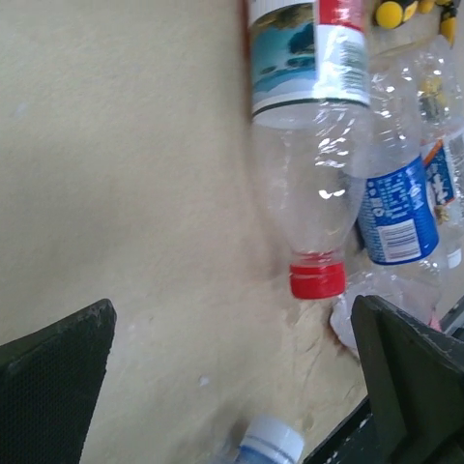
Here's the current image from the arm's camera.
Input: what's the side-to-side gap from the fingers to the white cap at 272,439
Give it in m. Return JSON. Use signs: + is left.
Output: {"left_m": -0.013}
